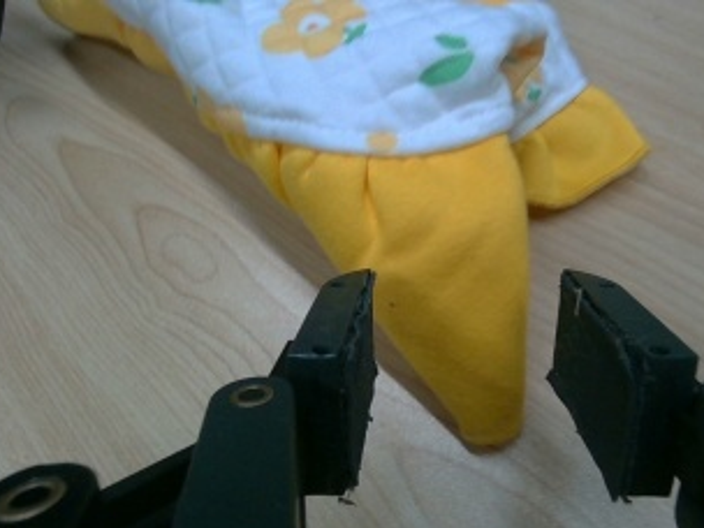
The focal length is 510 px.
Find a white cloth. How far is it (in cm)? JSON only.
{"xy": [346, 75], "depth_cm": 13.7}
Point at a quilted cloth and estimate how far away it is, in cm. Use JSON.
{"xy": [411, 114], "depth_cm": 13.2}
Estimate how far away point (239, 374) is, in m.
0.141
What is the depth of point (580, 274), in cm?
9.6
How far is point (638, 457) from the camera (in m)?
0.074
